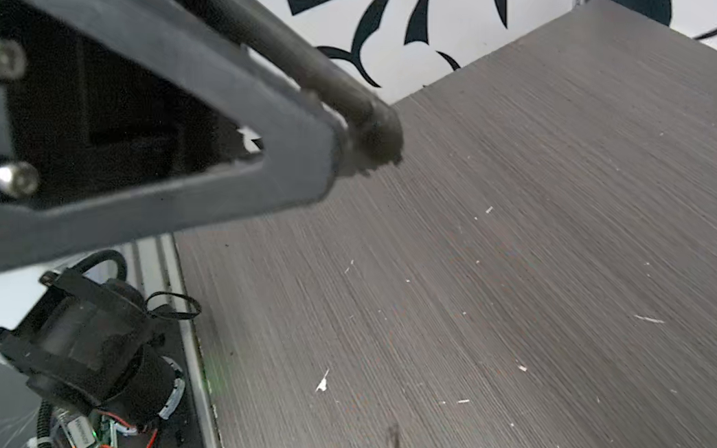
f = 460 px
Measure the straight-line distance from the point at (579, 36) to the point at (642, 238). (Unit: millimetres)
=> It comes to 364 millimetres.
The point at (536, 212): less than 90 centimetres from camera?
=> yes
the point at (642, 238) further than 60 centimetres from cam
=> no
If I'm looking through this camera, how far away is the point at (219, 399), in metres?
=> Around 0.433 metres.
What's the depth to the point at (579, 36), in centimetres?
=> Approximately 66.7 centimetres.
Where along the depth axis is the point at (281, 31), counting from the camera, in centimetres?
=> Depth: 14.5 centimetres.
